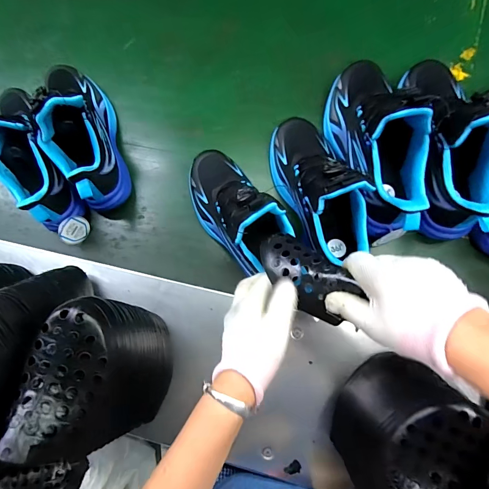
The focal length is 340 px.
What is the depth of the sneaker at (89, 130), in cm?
49.7
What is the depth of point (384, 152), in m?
0.407
